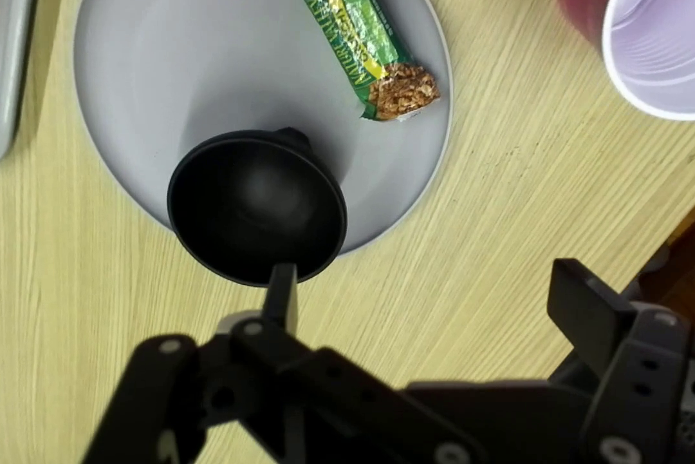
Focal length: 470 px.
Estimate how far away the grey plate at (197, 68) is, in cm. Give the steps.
Physical size ~ 26.4 cm
Edges: (87, 126), (449, 126)
Size in pixels = 449 - 87 = 362 px
Distance from the camera = focal length * physical size / size in pixels = 470 * 26.4 / 362 = 34.3 cm
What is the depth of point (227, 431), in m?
0.559
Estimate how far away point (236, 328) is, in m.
0.113
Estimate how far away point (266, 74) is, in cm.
32.9
